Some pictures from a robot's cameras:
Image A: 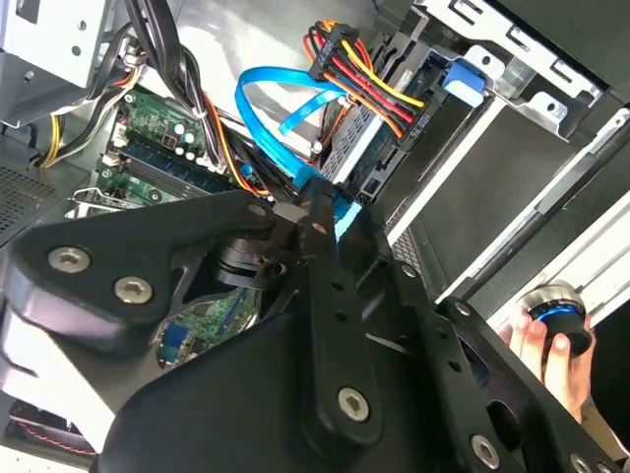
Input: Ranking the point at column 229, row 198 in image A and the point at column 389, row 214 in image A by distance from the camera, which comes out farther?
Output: point at column 389, row 214 in image A
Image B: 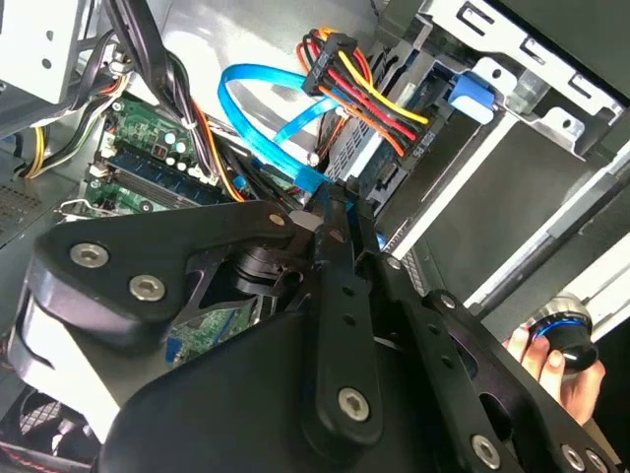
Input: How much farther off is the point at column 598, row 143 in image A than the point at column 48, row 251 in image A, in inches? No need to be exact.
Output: 4
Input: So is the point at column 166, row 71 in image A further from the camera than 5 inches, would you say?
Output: Yes.
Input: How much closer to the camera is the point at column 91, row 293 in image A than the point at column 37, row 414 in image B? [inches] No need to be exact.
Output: 10
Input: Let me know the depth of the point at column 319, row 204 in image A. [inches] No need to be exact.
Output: 5
